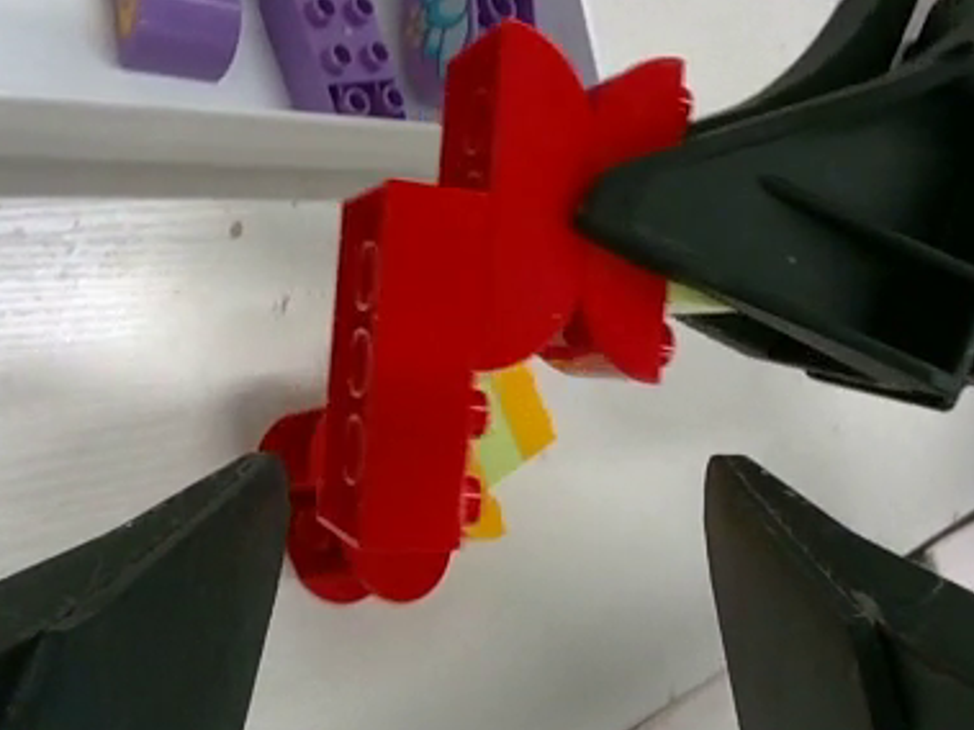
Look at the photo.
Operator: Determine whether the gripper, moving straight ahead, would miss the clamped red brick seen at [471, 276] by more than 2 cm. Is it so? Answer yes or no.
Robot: No
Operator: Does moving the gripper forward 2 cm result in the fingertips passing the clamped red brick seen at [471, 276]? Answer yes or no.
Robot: No
